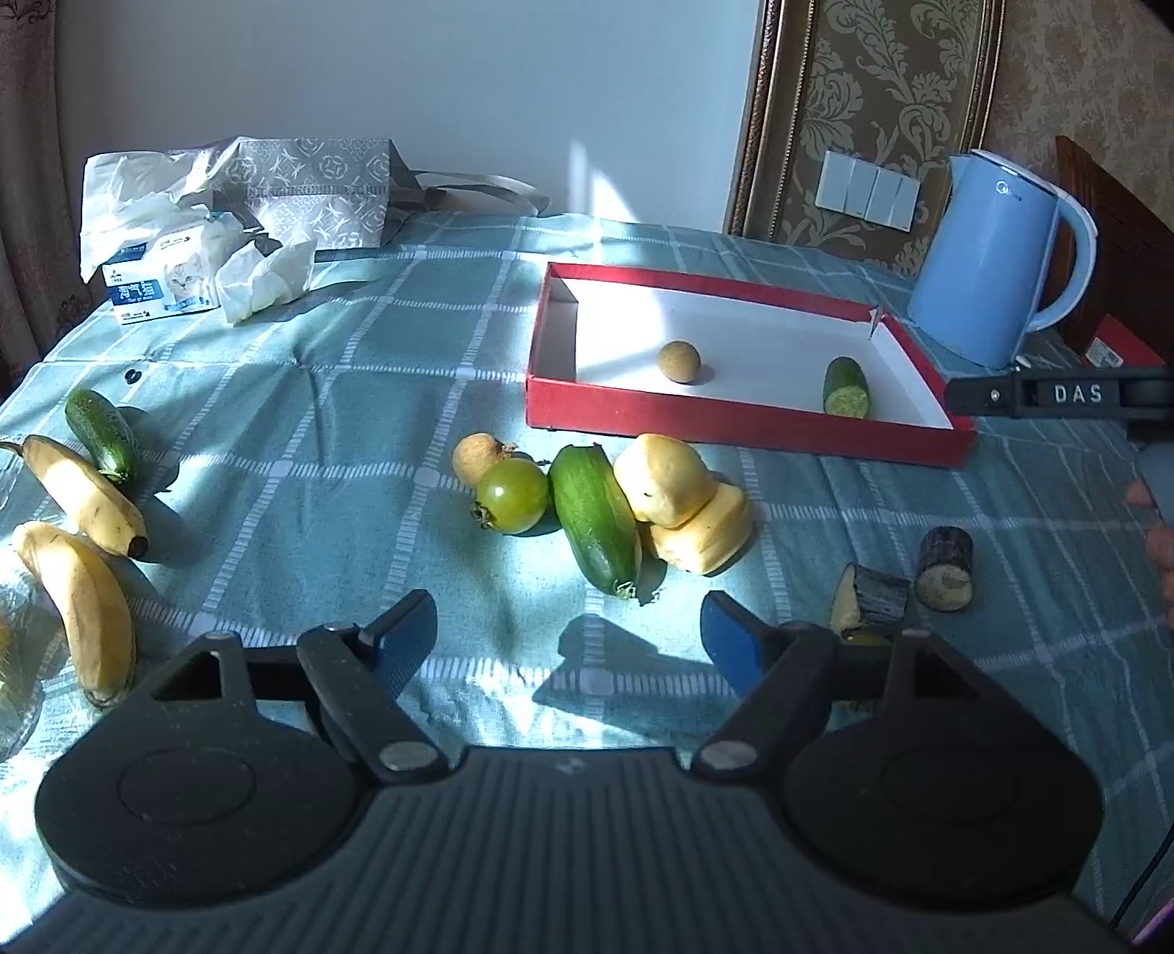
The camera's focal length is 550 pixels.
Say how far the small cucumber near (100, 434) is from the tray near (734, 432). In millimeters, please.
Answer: 390 mm.
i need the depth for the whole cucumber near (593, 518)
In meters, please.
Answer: 0.233 m.
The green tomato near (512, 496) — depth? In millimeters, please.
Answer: 244 mm.
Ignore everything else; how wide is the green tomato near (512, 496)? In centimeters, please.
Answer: 3.6 cm.
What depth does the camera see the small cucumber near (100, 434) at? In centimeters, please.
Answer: 24.2 cm.
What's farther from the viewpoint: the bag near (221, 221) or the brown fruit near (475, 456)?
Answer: The bag.
